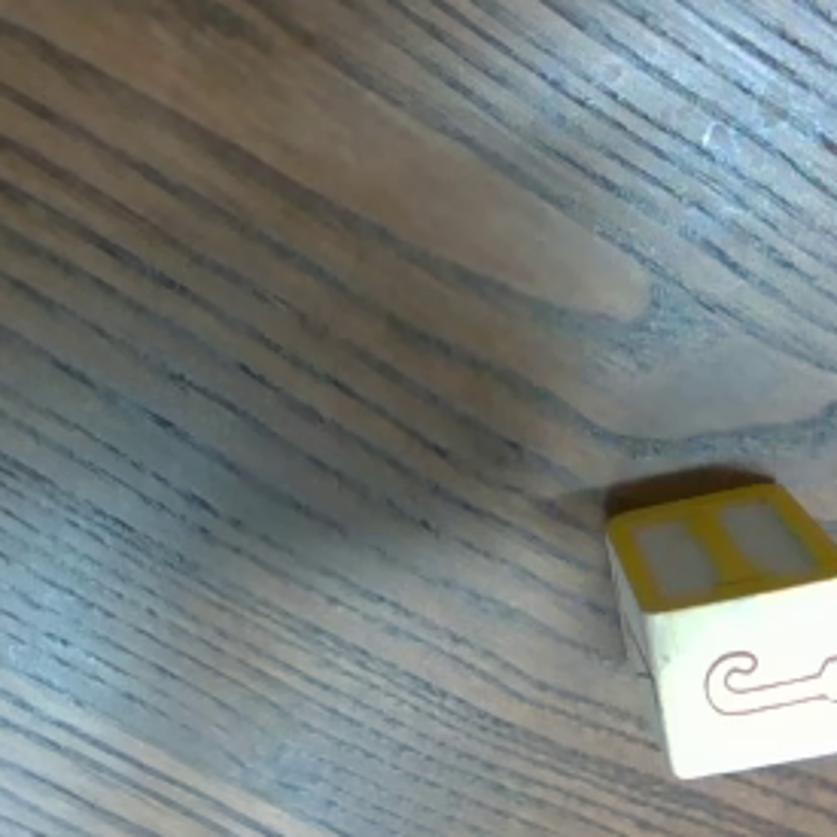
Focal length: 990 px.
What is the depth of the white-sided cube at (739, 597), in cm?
14.8
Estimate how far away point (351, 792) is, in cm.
19.0
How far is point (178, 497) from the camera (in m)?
0.169
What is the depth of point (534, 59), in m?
0.142
